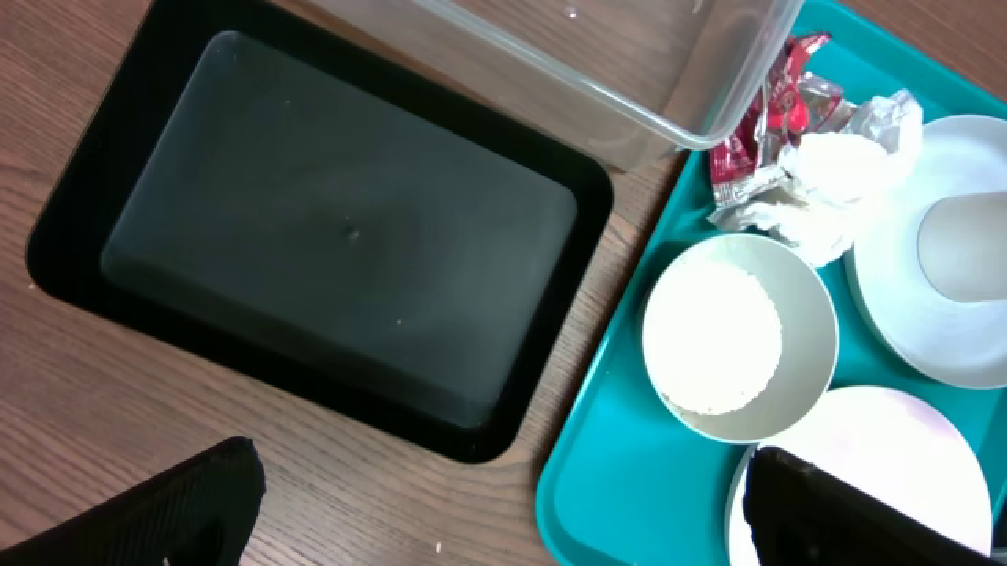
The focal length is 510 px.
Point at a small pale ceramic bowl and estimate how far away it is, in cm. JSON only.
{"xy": [757, 253], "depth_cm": 31.0}
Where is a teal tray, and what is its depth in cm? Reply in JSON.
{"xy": [631, 497], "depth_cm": 32.8}
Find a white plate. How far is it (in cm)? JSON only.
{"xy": [946, 335], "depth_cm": 35.8}
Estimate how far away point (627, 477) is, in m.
0.328
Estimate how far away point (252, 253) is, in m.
0.305
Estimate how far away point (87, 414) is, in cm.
29.3
